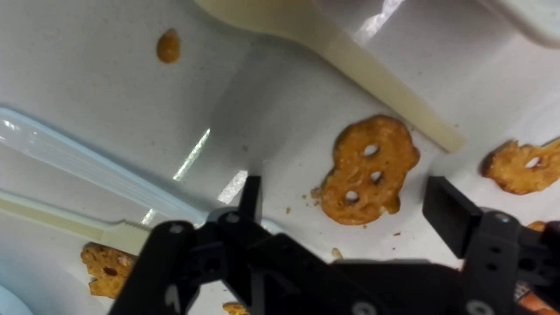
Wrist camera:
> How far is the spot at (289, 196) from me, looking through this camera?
165 millimeters
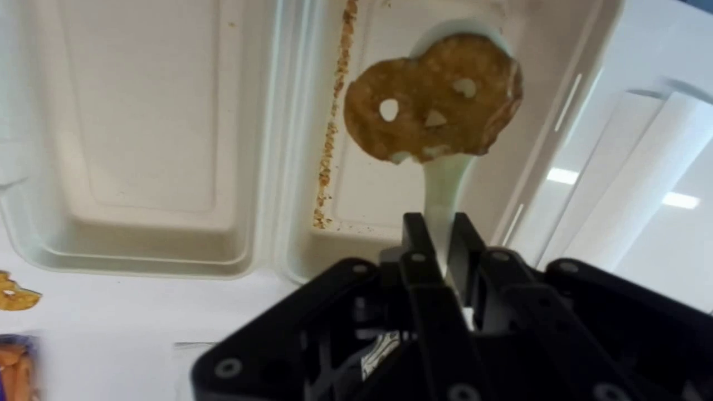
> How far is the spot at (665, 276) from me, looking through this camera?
427 millimeters
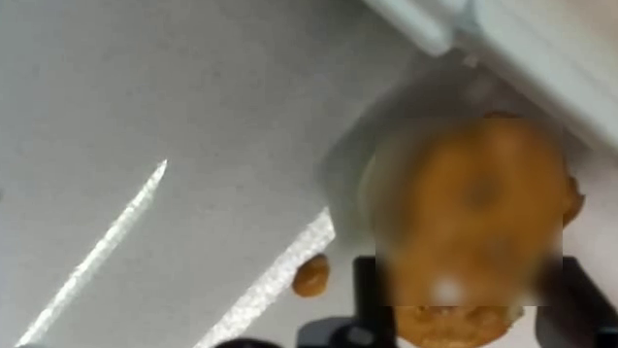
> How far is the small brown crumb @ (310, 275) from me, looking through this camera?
189 millimeters
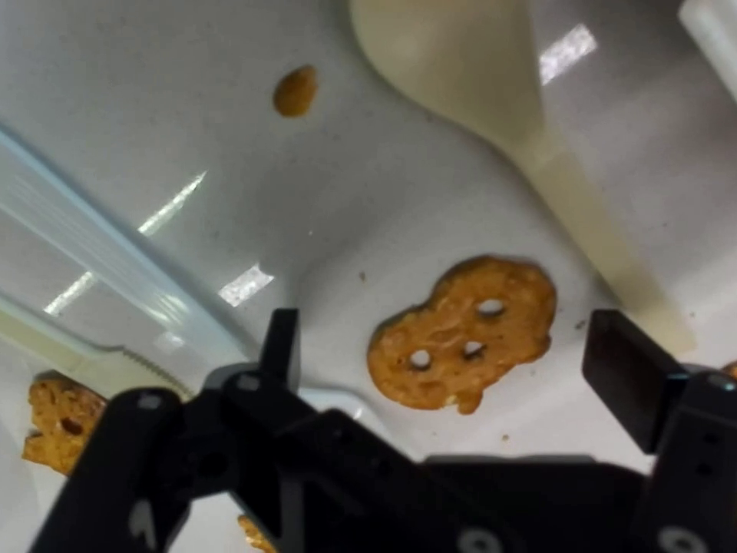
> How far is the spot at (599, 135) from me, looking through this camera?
147 millimeters
